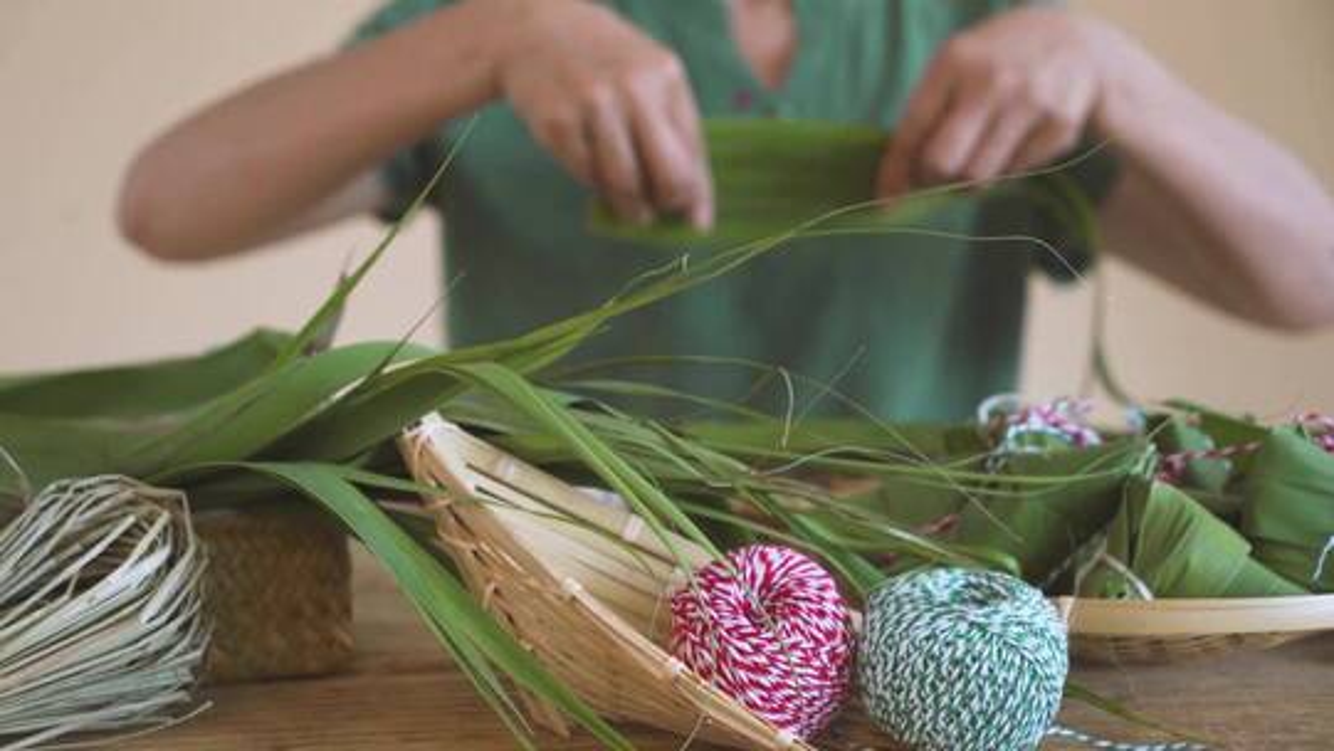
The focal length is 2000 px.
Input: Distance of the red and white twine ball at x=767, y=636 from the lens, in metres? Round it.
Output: That's 0.64 metres.
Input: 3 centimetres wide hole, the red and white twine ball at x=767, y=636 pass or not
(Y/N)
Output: N.
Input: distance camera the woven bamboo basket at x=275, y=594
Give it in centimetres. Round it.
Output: Somewhere near 76 centimetres.
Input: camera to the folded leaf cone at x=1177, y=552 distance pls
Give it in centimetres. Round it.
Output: 69 centimetres, roughly.
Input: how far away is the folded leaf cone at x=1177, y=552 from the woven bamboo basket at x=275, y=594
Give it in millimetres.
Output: They're about 333 millimetres apart.
